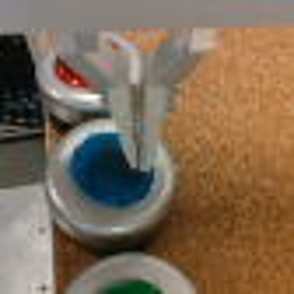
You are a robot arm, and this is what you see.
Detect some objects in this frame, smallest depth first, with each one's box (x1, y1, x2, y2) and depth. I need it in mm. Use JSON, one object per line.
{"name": "silver button with green top", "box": [66, 252, 196, 294], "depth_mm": 160}
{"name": "silver button with red top", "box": [35, 32, 144, 122], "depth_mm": 216}
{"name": "white metal plate", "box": [0, 186, 56, 294], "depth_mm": 669}
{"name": "black keyboard", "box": [0, 35, 46, 140], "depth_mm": 1901}

